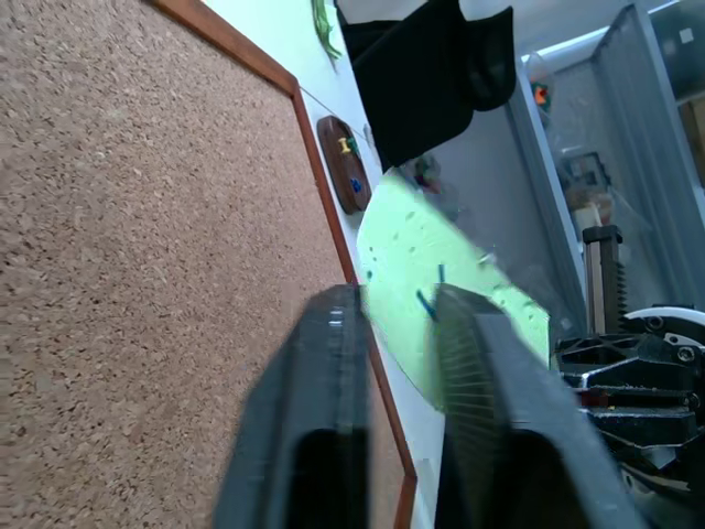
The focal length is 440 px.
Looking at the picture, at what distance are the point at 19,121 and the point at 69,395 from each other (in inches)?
2.41

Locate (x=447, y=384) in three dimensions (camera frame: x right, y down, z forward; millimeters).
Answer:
(18, 23, 83)

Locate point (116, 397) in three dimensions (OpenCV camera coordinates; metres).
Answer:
(-0.055, 0.031, 0.100)

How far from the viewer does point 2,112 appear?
9.2 cm

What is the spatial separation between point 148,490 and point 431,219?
10.1 cm

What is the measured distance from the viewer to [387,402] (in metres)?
0.309

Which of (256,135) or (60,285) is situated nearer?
(60,285)

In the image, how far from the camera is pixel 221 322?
5.78 inches

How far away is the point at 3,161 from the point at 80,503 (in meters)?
0.072

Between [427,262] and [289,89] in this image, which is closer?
[427,262]

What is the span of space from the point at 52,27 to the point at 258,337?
0.371ft

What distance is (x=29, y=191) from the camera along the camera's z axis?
0.304 ft

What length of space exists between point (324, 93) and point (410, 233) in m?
0.353

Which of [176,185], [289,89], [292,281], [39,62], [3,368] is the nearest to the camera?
[3,368]

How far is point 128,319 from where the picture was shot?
109mm

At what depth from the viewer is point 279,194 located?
0.224 m

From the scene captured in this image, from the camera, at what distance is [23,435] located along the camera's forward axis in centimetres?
7.9

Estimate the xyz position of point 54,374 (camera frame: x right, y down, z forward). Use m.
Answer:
(-0.061, 0.022, 0.088)

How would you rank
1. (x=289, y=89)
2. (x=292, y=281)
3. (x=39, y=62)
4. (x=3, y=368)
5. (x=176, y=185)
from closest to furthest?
(x=3, y=368) → (x=39, y=62) → (x=176, y=185) → (x=292, y=281) → (x=289, y=89)

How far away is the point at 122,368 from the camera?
0.104 metres

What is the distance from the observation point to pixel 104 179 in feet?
0.374

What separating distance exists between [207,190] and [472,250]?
9.7 centimetres

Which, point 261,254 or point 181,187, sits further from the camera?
point 261,254
